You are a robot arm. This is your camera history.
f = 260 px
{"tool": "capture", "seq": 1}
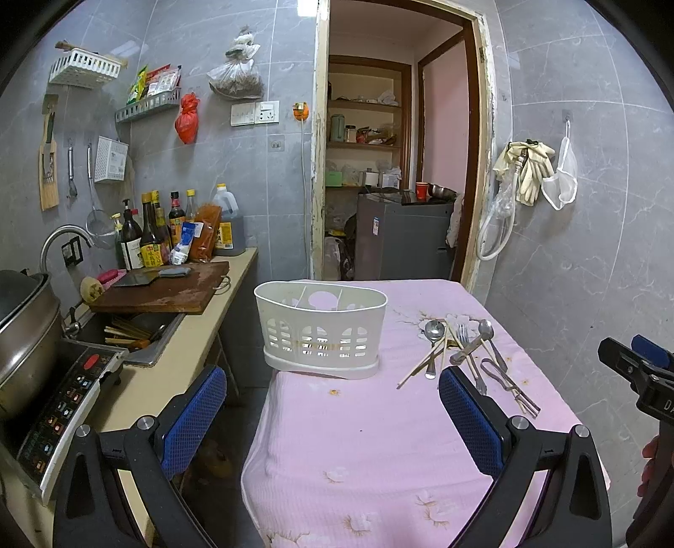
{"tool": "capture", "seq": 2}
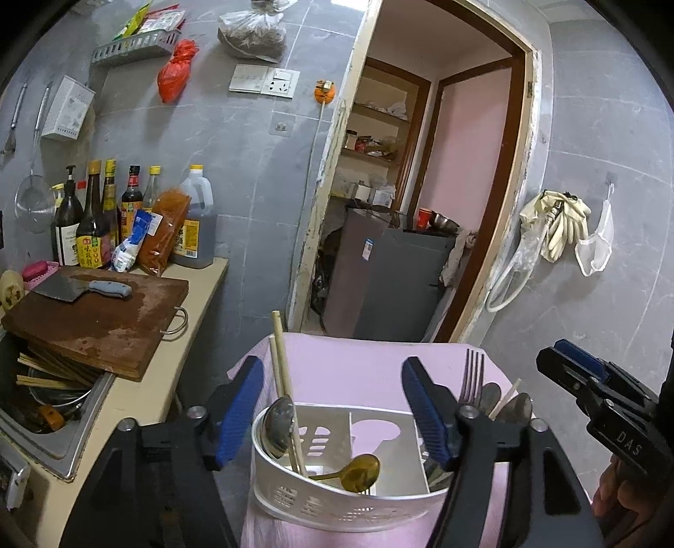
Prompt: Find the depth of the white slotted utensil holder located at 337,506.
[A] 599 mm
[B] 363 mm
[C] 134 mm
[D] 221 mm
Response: C

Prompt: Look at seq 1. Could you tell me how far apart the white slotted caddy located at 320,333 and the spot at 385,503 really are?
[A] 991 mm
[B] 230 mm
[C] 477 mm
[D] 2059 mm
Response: B

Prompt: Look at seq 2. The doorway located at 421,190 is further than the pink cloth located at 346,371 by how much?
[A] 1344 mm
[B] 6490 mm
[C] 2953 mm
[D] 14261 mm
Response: A

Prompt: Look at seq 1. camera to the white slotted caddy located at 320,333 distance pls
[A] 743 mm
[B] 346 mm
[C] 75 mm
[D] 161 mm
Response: B

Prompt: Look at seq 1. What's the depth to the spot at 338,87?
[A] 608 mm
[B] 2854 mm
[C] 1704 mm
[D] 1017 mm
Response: C

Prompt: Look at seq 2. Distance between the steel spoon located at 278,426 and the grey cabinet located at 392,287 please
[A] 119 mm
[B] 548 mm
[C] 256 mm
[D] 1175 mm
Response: D

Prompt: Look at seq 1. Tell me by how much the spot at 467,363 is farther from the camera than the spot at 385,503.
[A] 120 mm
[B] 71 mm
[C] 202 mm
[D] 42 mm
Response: C

